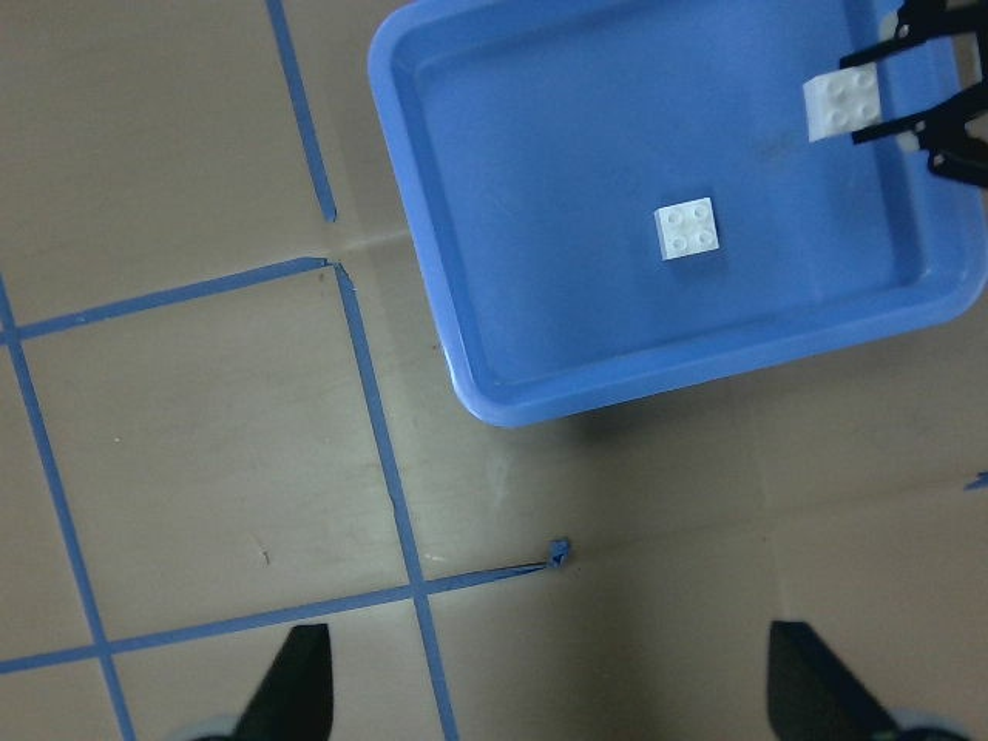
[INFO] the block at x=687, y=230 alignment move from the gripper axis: 4.2 inches to the right, 4.6 inches up.
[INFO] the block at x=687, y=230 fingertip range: 13.3 inches.
